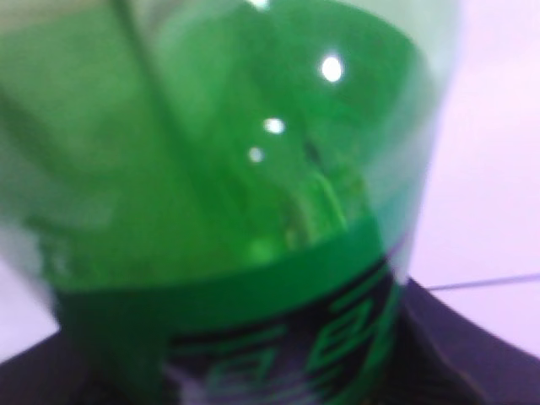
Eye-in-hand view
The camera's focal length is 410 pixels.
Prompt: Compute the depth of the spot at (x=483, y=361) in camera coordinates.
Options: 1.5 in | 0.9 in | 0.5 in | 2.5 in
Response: 2.5 in

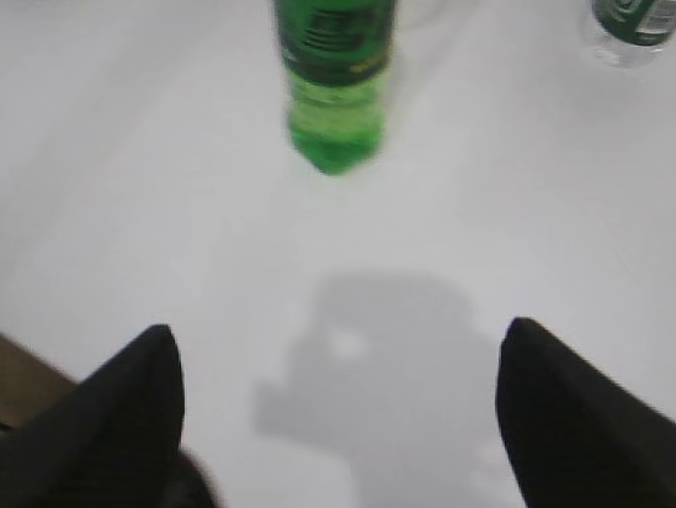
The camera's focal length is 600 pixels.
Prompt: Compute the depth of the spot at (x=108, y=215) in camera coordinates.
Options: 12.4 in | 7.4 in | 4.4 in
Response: 12.4 in

